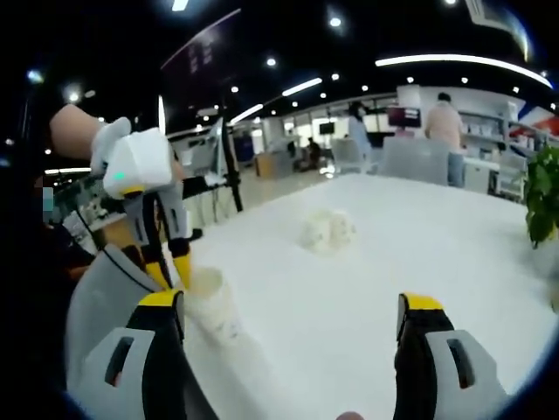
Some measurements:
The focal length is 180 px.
- What distance is pixel (255, 179) from the camera at? Measure in cm. Round it. Spell it out.
- five hundred eighty-six centimetres
- What distance is pixel (330, 230) from the camera at? Measure in cm. Round it. Spell it out.
- forty-one centimetres
- What distance is pixel (372, 355) from the camera at? Measure in cm. Round it. Spell it out.
- seventeen centimetres
- What distance is pixel (227, 336) from the camera at? Measure in cm. Round it. Spell it out.
- twenty centimetres
- What distance is pixel (240, 125) from the camera at? Measure in cm. Round it. Spell it out.
- five hundred sixty-one centimetres
- What distance is pixel (213, 171) from the camera at? Measure in cm. Round it. Spell it out.
- seventy-seven centimetres
- Can you measure pixel (213, 171) to pixel (372, 355)? Measure in cm. Round it. Spell it out.
- eighty-three centimetres
- From the camera, how far is pixel (264, 313)? Measure in cm. Round it. Spell it out.
- twenty-seven centimetres
